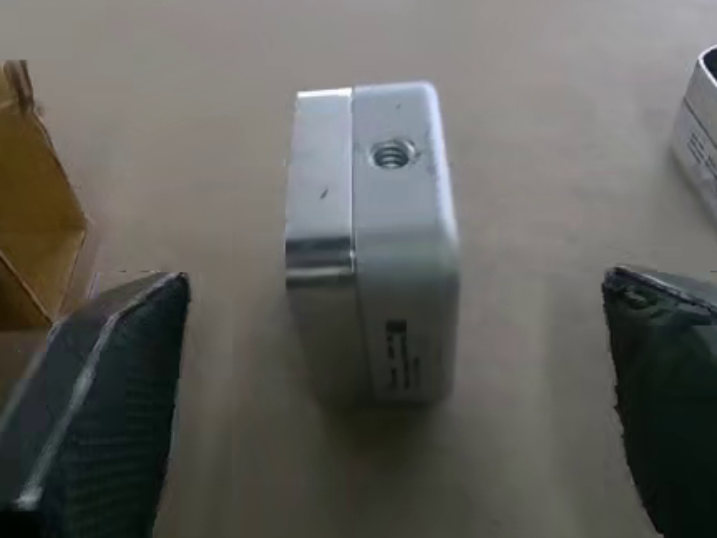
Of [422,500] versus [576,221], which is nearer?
[422,500]

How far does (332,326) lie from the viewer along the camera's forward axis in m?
0.09

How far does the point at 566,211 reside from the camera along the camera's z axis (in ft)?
0.44

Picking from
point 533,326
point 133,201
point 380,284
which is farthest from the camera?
point 133,201

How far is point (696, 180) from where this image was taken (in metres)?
0.14

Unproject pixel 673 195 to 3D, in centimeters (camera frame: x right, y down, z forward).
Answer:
(6.4, -1.5, 13.5)

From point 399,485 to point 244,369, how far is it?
0.03m

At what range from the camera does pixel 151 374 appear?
8.5cm

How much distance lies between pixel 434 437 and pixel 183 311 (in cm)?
4.4

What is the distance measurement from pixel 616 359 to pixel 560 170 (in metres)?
0.06

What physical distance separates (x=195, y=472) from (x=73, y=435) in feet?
0.15

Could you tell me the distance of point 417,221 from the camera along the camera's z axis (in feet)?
0.29

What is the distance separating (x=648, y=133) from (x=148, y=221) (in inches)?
4.35

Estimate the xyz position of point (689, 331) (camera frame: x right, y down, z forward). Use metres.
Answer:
(0.037, 0.007, 0.075)

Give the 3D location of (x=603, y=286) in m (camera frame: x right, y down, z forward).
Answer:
(0.036, 0.002, 0.098)

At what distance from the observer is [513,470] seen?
0.10m

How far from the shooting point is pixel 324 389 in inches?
4.09

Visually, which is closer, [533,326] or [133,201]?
[533,326]

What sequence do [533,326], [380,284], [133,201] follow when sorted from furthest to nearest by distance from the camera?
[133,201], [533,326], [380,284]

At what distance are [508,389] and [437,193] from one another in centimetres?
3.7

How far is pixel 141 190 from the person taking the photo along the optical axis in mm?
144

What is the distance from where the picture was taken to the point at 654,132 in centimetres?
14.6

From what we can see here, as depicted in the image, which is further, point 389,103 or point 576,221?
point 576,221
